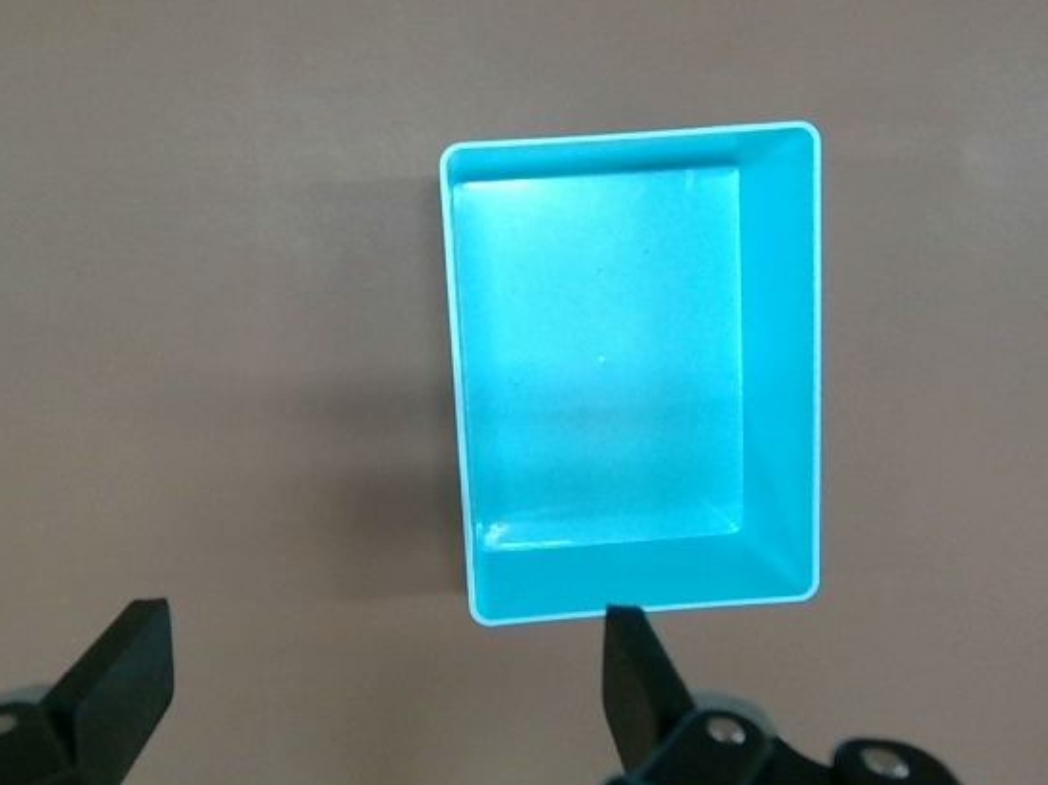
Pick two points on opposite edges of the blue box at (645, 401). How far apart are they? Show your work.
Actual span ≈ 31.9 cm
Edges: (628, 134), (659, 607)
Span in the image = sqrt((659 - 628)^2 + (607 - 134)^2) = 474 px
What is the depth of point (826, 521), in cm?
60.0
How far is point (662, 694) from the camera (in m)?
0.115
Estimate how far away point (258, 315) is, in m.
0.571
